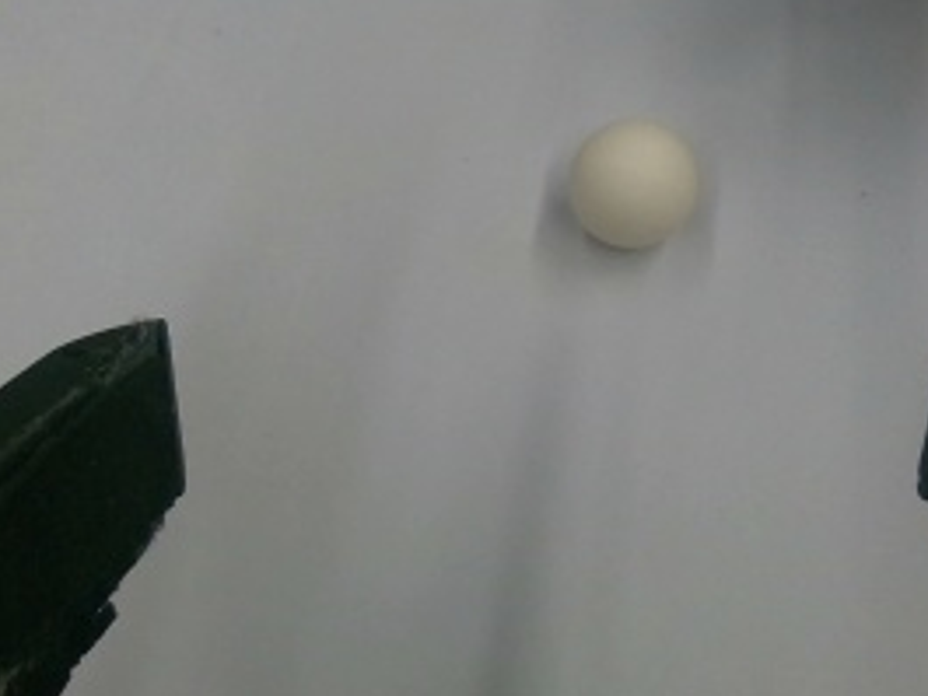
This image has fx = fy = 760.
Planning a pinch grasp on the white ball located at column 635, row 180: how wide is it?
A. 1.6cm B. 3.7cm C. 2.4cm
B
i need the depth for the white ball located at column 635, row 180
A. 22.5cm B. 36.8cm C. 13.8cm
A
